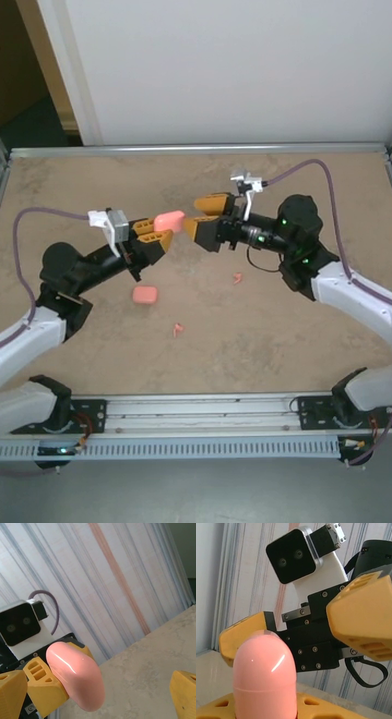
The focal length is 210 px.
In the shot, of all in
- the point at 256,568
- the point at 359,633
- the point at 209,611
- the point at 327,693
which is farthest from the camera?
the point at 209,611

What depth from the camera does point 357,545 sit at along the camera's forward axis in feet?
2.318

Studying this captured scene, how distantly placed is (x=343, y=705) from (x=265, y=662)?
2.204 ft

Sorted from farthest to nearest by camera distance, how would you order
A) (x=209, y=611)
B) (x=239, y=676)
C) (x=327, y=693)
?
(x=209, y=611)
(x=327, y=693)
(x=239, y=676)

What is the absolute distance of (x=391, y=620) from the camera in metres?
0.106

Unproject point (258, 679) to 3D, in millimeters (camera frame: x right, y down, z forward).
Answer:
(-10, 17, 60)

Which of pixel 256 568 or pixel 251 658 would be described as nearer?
pixel 251 658

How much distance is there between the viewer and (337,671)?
774mm

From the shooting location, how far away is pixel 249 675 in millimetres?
61

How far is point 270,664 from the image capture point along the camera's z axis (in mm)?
62

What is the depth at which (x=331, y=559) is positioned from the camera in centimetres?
19.7

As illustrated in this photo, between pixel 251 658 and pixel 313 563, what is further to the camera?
pixel 313 563

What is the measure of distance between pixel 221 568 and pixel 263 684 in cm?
85.6

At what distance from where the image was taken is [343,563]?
2.382 feet

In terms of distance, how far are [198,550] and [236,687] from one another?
822 mm

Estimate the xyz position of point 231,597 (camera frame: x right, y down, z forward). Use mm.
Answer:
(-259, -99, 860)

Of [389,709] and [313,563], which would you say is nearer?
[313,563]

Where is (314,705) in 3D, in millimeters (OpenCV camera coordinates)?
(7, 30, 76)

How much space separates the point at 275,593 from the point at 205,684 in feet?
1.339

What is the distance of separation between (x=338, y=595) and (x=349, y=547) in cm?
65.6

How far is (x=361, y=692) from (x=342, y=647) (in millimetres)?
636

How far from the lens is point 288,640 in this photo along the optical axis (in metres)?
0.210

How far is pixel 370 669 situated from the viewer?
0.741 metres
